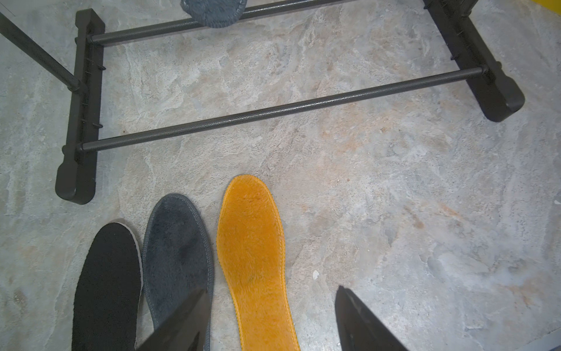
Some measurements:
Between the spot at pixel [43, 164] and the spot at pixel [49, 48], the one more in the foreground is the spot at pixel [43, 164].
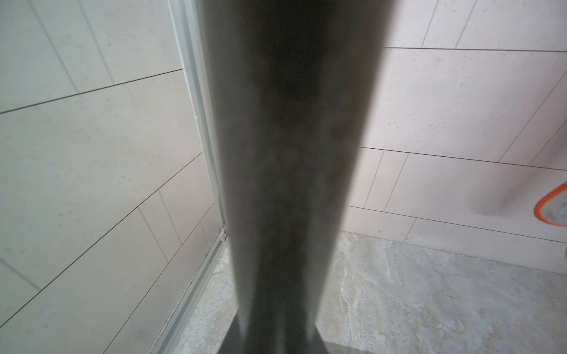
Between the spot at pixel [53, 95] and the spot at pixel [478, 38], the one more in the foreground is the spot at pixel [53, 95].
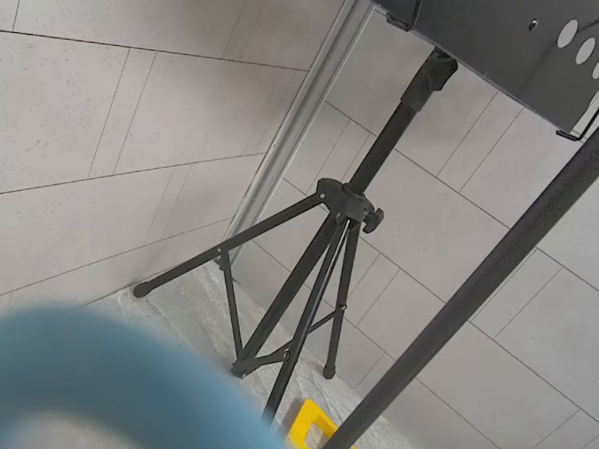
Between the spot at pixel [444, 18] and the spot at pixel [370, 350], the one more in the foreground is the spot at pixel [444, 18].
